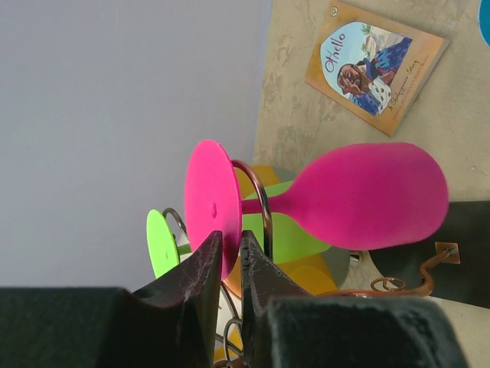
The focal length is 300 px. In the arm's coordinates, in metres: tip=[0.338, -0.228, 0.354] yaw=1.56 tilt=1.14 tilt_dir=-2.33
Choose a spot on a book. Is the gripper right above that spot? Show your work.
Book: at (371, 61)
Where the gripper would land: (486, 184)
Error right in the image ~ -0.153 m
Error up in the image ~ 0.156 m
Image right, in the arm's axes = (cos(yaw), sin(yaw)) = (cos(1.56), sin(1.56)) = (0.011, 1.000)
Image up, in the arm's axes = (-sin(yaw), cos(yaw)) = (-1.000, 0.011)
Move = error right * image right + error up * image up = -0.153 * (0.011, 1.000) + 0.156 * (-1.000, 0.011) = (-0.158, -0.151) m
New position = tip + move = (0.338, -0.228) + (-0.158, -0.151) = (0.180, -0.379) m
Length of the move = sqrt((-0.158)**2 + (-0.151)**2) = 0.219 m
Lined up (within 0.02 m)? 0.219 >= 0.02, so no
